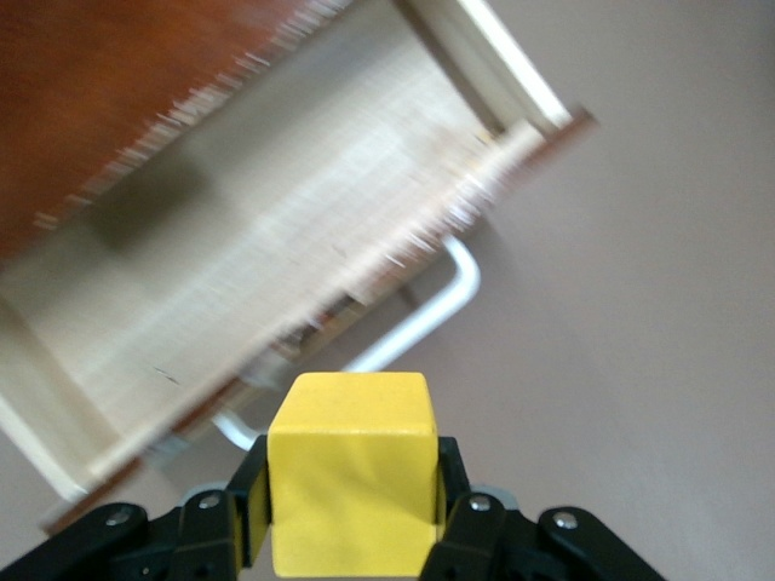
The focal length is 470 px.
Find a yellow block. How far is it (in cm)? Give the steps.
Pixel: (354, 441)
Opposite edges: (270, 475), (436, 475)
Apparent span = 436 - 270 = 166 px
Real span: about 4.7 cm
Distance = focal length * real span / apparent span = 470 * 4.7 / 166 = 13.3 cm
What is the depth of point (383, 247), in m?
0.285
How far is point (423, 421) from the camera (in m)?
0.134
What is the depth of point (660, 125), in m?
0.409
